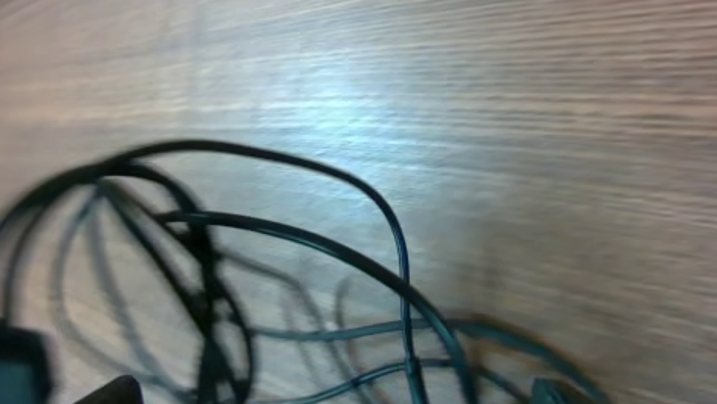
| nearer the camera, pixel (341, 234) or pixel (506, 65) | Pixel (506, 65). |
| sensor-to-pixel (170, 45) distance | 32.7 cm. |
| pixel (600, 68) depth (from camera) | 18.0 cm. |
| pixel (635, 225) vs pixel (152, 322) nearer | Pixel (635, 225). |
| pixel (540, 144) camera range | 18.7 cm. |
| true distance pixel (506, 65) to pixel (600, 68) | 3.4 cm. |
